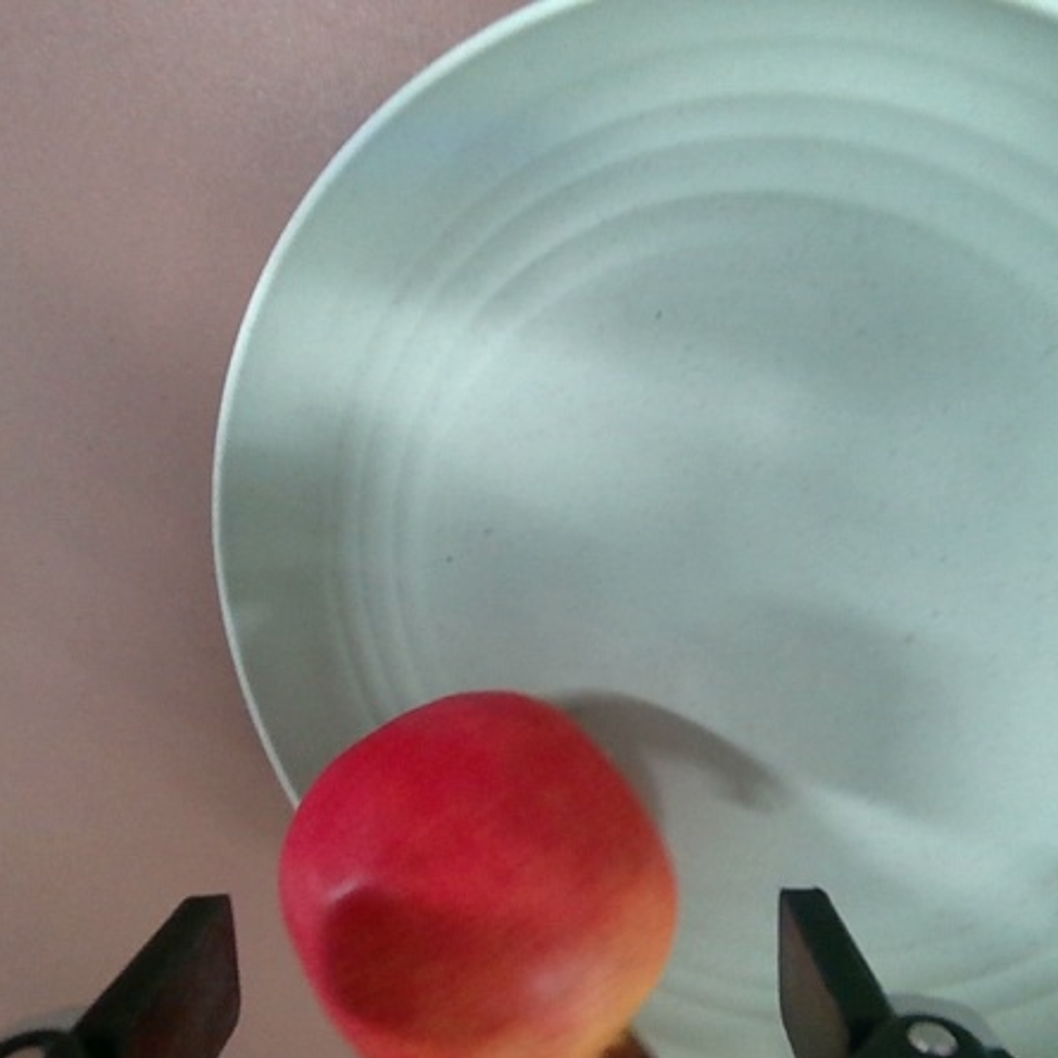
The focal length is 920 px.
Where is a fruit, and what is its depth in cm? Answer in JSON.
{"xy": [481, 899], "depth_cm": 15.6}
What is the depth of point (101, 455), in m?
0.258
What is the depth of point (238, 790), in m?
0.275
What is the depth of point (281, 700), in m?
0.219
